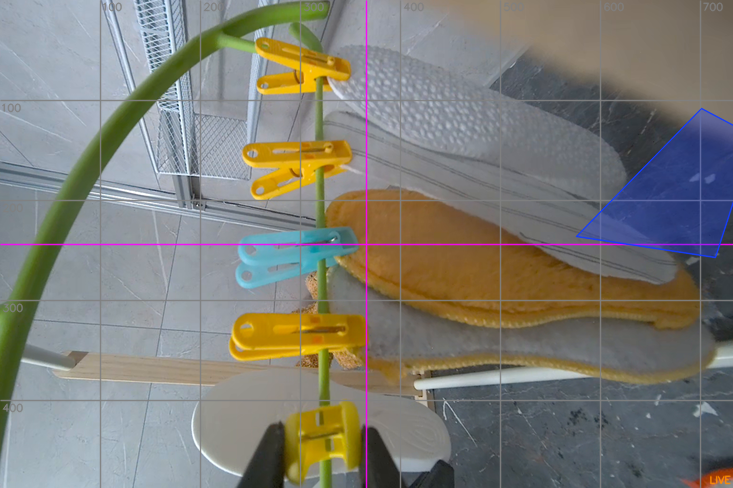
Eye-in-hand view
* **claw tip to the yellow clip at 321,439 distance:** 0.3 cm
